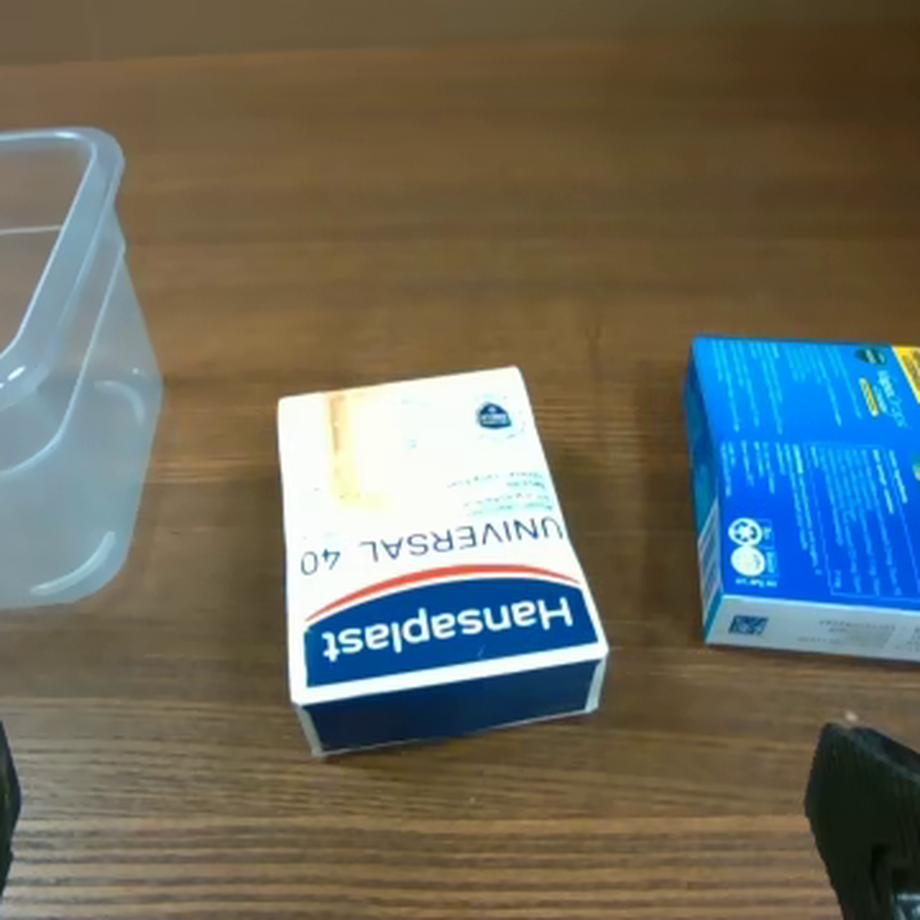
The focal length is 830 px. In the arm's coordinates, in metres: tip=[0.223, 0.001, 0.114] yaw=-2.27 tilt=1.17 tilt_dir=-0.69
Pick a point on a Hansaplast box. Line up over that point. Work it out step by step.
Hansaplast box: pixel (440, 576)
Spot straight below the gripper: below the picture
Gap right in the picture: about -0.001 m
Gap up in the picture: about 0.085 m
Picture right, in the arm's axes = (cos(yaw), sin(yaw)) = (cos(-2.27), sin(-2.27)) = (-0.644, -0.765)
Picture up, in the arm's axes = (-sin(yaw), cos(yaw)) = (0.765, -0.644)
Move = gap right * picture right + gap up * picture up = -0.001 * (-0.644, -0.765) + 0.085 * (0.765, -0.644) = (0.066, -0.054) m
Goal = tip + move = (0.223, 0.001) + (0.066, -0.054) = (0.289, -0.053) m
Distance to move = sqrt(0.066^2 + (-0.054)^2) = 0.085 m
Lined up to begin with (within 0.02 m)? 0.085 >= 0.02, so no
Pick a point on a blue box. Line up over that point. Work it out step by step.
Blue box: pixel (852, 499)
Spot straight below the gripper: below the picture
Gap right in the picture: about 0.119 m
Gap up in the picture: about 0.115 m
Picture right, in the arm's axes = (cos(yaw), sin(yaw)) = (cos(-2.27), sin(-2.27)) = (-0.644, -0.765)
Picture up, in the arm's axes = (-sin(yaw), cos(yaw)) = (0.765, -0.644)
Move = gap right * picture right + gap up * picture up = 0.119 * (-0.644, -0.765) + 0.115 * (0.765, -0.644) = (0.011, -0.165) m
Goal = tip + move = (0.223, 0.001) + (0.011, -0.165) = (0.234, -0.164) m
Distance to move = sqrt(0.011^2 + (-0.165)^2) = 0.165 m
Lined up to begin with (within 0.02 m)? 0.165 >= 0.02, so no
